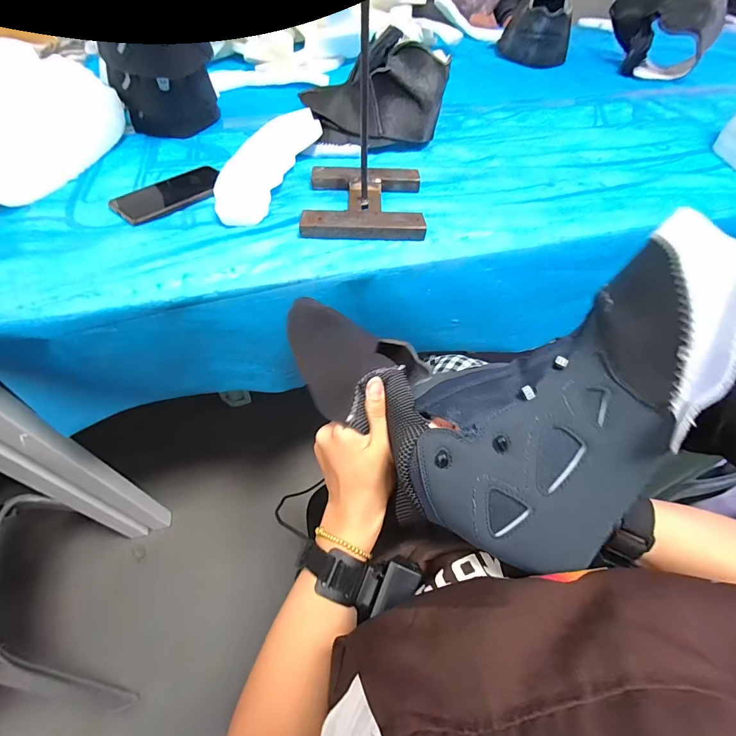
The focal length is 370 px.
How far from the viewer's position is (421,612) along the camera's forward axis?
0.223 meters

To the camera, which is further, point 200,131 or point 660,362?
point 200,131

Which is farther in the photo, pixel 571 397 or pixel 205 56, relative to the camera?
pixel 205 56

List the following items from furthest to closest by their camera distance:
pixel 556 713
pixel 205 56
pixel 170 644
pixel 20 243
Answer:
1. pixel 170 644
2. pixel 205 56
3. pixel 20 243
4. pixel 556 713

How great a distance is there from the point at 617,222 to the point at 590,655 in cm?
52.7

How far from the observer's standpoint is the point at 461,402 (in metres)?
0.288

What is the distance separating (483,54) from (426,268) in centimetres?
92.2

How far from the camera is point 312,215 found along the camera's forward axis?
479 millimetres

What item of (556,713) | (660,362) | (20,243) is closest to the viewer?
(556,713)

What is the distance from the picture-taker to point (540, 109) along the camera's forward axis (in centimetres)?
80.9

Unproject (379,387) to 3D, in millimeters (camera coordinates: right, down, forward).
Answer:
(11, 18, 330)

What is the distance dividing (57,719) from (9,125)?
1.078m

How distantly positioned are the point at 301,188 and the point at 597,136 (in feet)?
1.918

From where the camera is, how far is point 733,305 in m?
0.194

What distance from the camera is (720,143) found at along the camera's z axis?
2.153 ft

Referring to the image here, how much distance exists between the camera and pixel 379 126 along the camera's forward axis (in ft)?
2.010

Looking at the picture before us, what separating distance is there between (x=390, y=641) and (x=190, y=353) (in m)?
0.417

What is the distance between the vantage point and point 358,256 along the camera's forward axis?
0.459 m

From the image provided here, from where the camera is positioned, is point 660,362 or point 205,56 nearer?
point 660,362

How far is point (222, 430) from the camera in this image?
3.571 ft

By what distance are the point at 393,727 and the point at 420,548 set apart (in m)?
0.183

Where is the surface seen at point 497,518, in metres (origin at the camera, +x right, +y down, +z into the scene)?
(0.092, 0.107, 0.260)

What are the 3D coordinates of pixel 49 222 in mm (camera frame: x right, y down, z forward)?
(-416, -190, 478)
